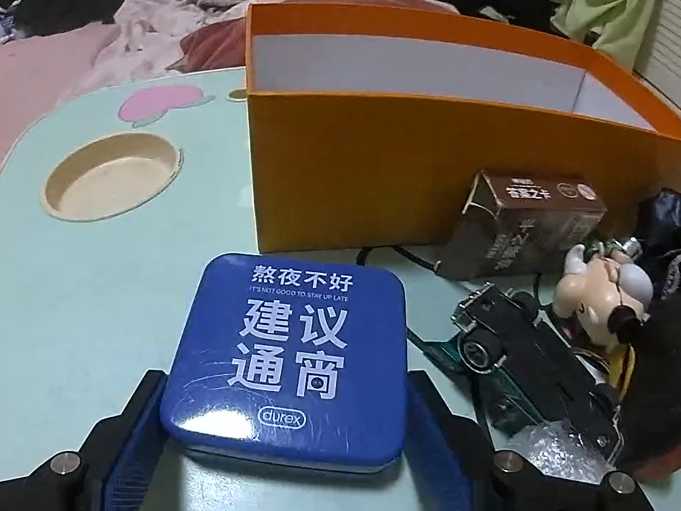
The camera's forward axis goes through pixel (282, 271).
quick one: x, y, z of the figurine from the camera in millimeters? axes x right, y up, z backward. (117, -6, -119)
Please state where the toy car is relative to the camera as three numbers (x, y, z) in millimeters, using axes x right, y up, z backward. (71, -25, -107)
